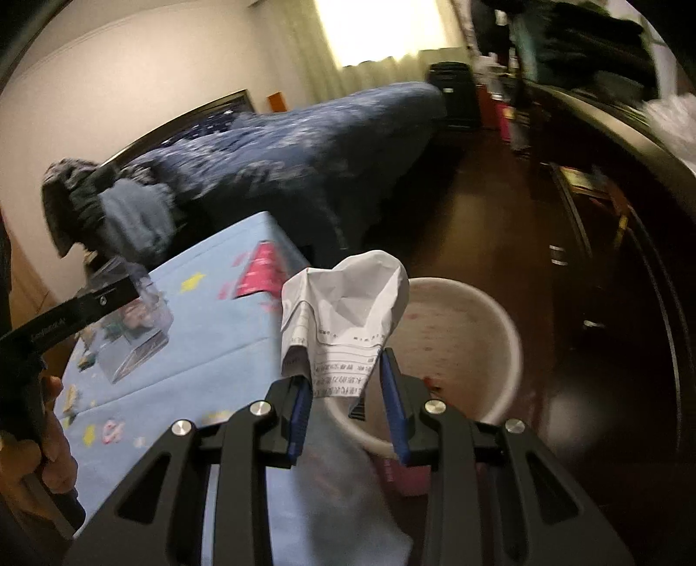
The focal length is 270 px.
Question: Estimate how far from the lens the crumpled printed paper is. [m]
Answer: 0.136

Question: Is the spot at [480, 265] nearer to the point the photo was taken from than the spot at [406, 437]?
Answer: no

Question: distance from camera to the spot at [443, 227]? [m]
Answer: 1.113

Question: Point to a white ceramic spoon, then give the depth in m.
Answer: no white ceramic spoon visible

Question: Point to a white bucket, then give the depth in m.
Answer: [487, 305], 0.277 m

